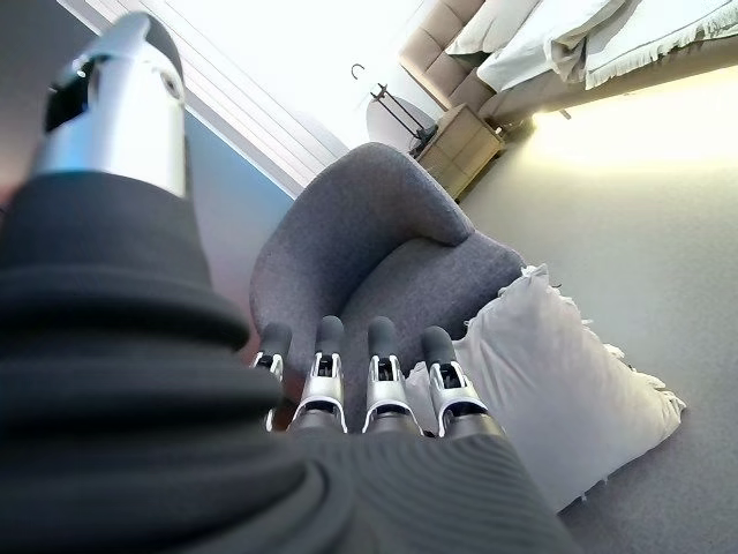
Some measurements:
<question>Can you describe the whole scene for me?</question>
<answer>This looks like a bedroom seen at a tilt, with a rounded grey armchair in the middle and a pale fringed cushion in front of it. A bed with an upholstered frame and light bedding is at the top right, with a glow shining on the floor beneath it. A black and silver robotic hand fills much of the left and bottom of the view.</answer>
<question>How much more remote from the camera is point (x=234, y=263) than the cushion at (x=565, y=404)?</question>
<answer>About 84 cm</answer>
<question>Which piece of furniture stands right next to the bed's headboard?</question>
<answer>A small wooden nightstand</answer>
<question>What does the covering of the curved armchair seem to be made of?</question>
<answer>Grey woven fabric</answer>
